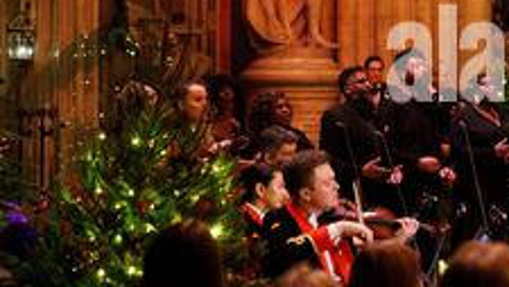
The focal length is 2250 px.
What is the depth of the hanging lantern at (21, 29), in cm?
1282.0
